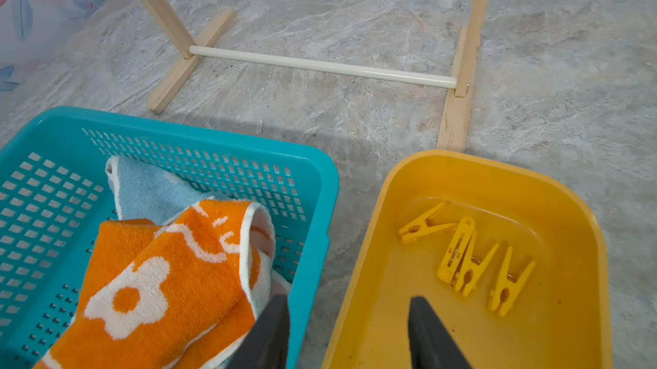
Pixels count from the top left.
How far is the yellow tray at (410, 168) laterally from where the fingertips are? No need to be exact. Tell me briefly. Roughly 0.05 metres right.
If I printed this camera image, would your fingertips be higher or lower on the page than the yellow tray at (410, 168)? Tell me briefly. In the camera image, the fingertips appear lower than the yellow tray at (410, 168).
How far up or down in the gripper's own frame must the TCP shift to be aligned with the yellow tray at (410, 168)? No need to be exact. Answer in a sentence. Go 0.06 metres down.
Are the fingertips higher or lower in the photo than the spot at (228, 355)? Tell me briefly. In the photo, the fingertips appear higher than the spot at (228, 355).
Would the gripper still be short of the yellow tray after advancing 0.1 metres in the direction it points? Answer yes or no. Yes.
